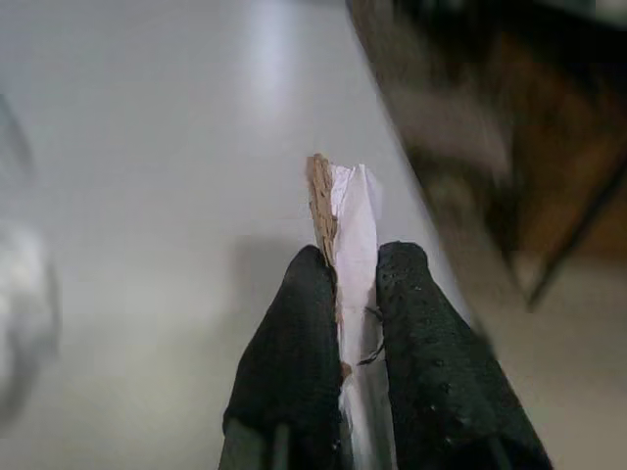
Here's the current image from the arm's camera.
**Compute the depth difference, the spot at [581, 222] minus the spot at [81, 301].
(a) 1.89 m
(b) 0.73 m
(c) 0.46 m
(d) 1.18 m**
(b)

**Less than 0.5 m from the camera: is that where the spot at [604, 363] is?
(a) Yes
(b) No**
(b)

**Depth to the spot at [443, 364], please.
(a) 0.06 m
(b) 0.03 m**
(a)

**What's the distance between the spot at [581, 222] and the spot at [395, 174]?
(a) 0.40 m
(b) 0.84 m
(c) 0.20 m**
(b)

